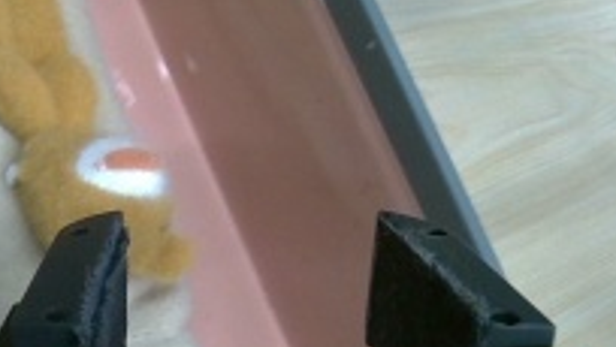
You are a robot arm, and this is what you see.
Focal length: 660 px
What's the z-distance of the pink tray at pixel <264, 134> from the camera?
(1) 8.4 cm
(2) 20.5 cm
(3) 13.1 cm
2
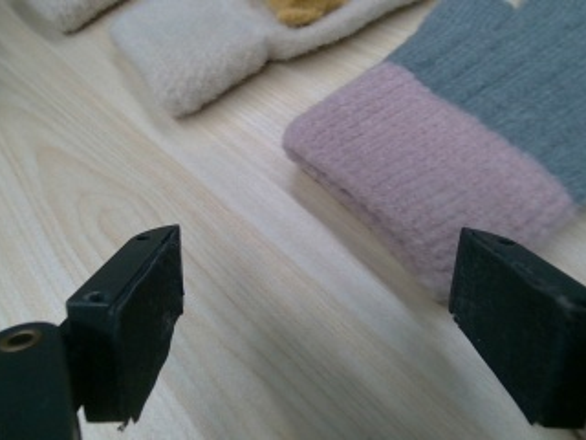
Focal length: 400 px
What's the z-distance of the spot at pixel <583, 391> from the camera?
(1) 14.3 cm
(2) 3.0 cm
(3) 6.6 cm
3
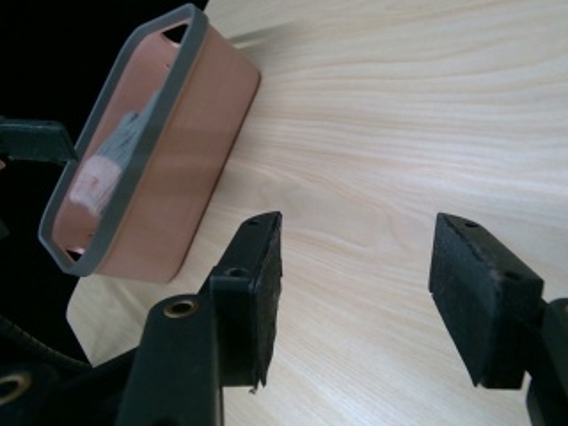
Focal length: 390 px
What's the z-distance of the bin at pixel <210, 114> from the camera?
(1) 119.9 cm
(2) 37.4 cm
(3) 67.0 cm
2
